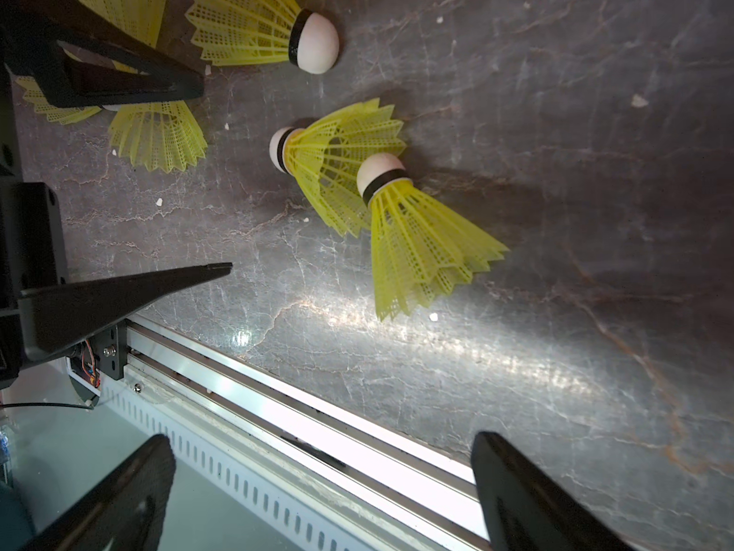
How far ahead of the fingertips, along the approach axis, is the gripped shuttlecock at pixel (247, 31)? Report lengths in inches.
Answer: around 5.9 inches
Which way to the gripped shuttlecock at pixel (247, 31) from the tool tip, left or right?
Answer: left
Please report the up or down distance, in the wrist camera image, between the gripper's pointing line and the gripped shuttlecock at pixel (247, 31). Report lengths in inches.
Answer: up by 4.8 inches
